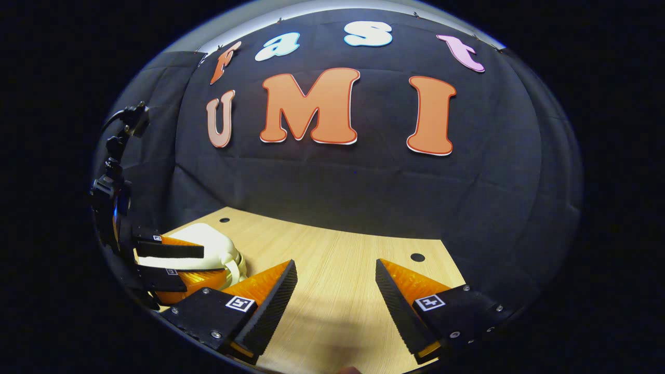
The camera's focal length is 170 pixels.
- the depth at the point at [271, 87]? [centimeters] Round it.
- In this image, the depth of the point at [271, 87] is roughly 49 cm.
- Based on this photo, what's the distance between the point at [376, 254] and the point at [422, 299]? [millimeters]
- Straight-line distance, the point at [376, 254] to the point at [422, 299]: 496 mm.
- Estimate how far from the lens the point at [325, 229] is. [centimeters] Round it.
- The point at [325, 229] sits 67 cm from the camera.
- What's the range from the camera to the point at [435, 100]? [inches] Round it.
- From the lens, the point at [435, 100] is about 15 in away.
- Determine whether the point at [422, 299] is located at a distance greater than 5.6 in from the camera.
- Nope
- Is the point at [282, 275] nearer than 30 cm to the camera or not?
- Yep
